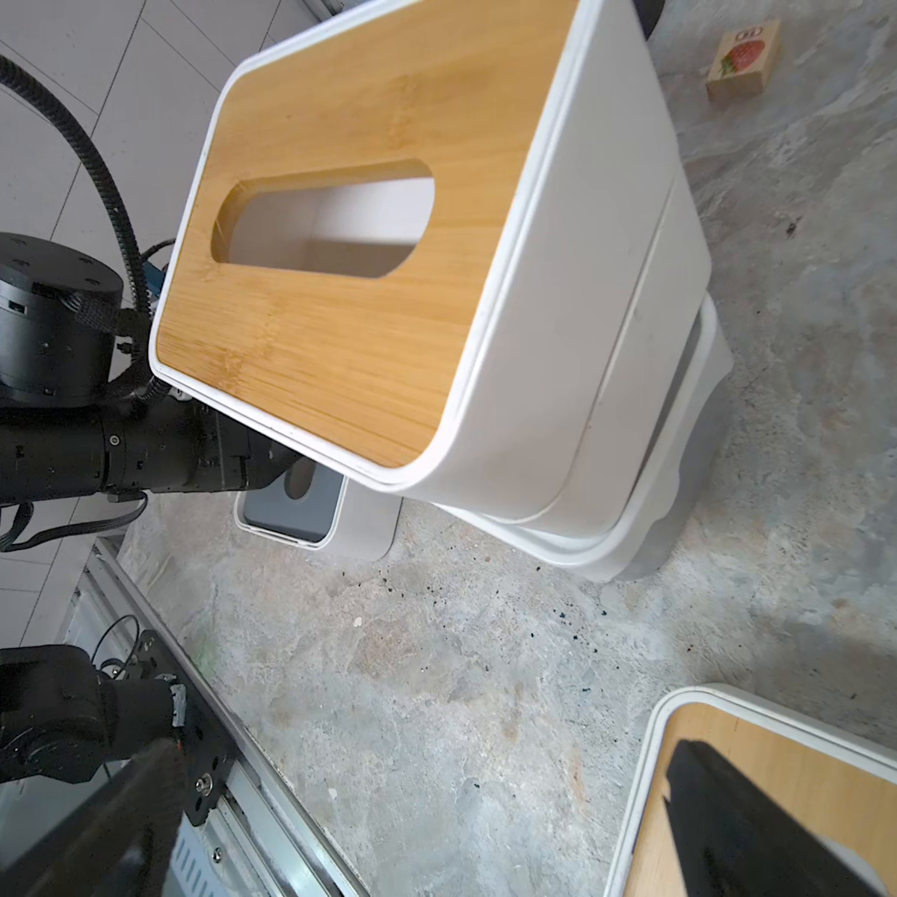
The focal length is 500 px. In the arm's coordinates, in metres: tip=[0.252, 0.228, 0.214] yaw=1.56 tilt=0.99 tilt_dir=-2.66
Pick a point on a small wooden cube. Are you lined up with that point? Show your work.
Small wooden cube: at (750, 48)
Spot straight below the gripper: (671, 716)
Gap right in the picture ≈ 0.100 m
Gap up in the picture ≈ 0.334 m
Picture right, in the arm's axes = (cos(yaw), sin(yaw)) = (cos(1.56), sin(1.56)) = (0.011, 1.000)
Picture up, in the arm's axes = (-sin(yaw), cos(yaw)) = (-1.000, 0.011)
Move = gap right * picture right + gap up * picture up = 0.100 * (0.011, 1.000) + 0.334 * (-1.000, 0.011) = (-0.333, 0.104) m
Goal = tip + move = (0.252, 0.228) + (-0.333, 0.104) = (-0.081, 0.332) m
Distance to move = sqrt((-0.333)^2 + 0.104^2) = 0.349 m
Lined up (within 0.02 m)? 0.349 >= 0.02, so no
